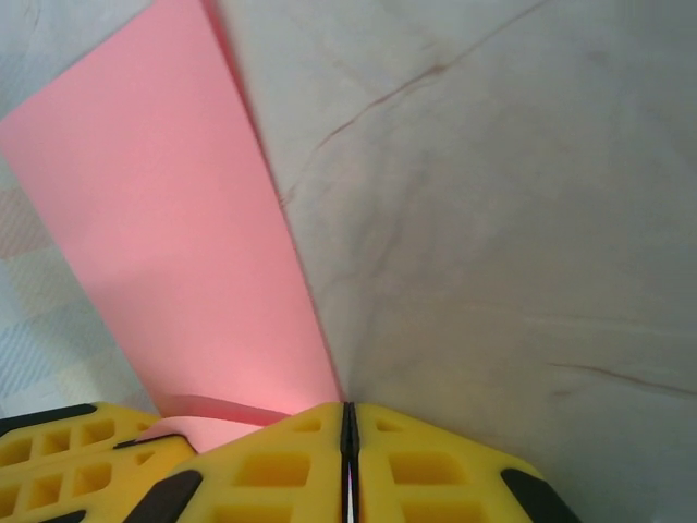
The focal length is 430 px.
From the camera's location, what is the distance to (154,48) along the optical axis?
0.093 metres

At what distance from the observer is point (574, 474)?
0.213 ft

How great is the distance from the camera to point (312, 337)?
0.093m

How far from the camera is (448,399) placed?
0.076 metres

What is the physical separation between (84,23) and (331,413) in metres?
0.112

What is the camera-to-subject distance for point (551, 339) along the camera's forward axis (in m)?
0.060

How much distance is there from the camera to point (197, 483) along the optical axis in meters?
0.059

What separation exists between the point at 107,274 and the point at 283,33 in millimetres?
120

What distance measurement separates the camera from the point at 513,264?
60 mm

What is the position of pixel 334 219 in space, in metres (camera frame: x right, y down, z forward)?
(-0.002, -0.008, 0.077)

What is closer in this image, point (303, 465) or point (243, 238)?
point (303, 465)

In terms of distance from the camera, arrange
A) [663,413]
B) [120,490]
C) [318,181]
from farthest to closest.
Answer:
[120,490], [318,181], [663,413]

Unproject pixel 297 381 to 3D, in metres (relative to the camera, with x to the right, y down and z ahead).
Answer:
(-0.011, 0.028, 0.102)

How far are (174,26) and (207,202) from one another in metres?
0.037

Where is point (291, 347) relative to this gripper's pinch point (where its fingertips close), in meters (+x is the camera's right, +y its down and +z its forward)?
(-0.013, -0.016, 0.006)

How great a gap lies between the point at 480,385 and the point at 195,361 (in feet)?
0.308

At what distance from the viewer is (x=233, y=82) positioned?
8.1 cm

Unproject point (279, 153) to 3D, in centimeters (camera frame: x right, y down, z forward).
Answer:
(-1.2, -2.1, 8.0)

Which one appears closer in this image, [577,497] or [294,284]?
[577,497]

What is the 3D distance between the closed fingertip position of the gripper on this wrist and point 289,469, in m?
0.025

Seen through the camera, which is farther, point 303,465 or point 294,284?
point 294,284

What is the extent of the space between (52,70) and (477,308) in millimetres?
139

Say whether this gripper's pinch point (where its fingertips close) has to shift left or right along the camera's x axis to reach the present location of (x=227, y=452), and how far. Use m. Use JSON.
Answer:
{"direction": "left", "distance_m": 0.020}

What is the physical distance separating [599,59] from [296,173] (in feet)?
0.163

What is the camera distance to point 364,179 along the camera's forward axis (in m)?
0.071

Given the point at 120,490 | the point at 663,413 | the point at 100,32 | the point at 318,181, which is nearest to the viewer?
the point at 663,413

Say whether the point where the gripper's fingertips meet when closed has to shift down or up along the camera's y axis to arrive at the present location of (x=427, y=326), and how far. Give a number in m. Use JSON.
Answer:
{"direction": "up", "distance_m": 0.024}
